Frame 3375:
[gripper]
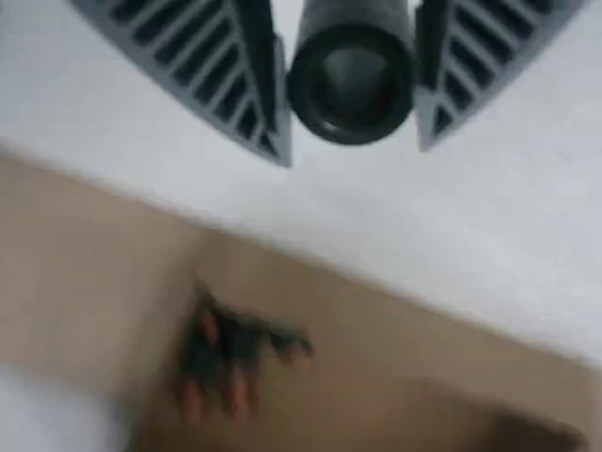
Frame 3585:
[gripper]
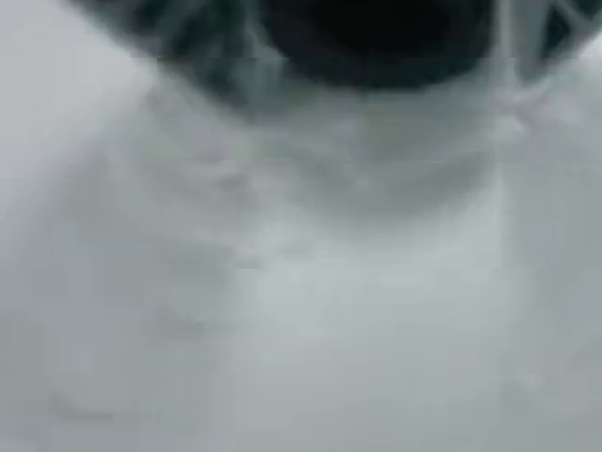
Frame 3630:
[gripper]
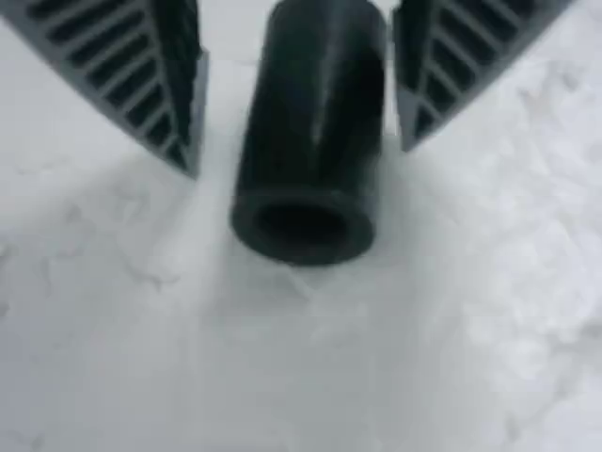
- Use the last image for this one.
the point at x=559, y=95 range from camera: 0.11 metres
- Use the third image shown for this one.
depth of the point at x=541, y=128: 0.11 metres
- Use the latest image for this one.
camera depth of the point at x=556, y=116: 0.11 metres
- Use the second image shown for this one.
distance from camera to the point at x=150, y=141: 0.13 metres
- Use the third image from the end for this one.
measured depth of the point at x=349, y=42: 0.08 metres
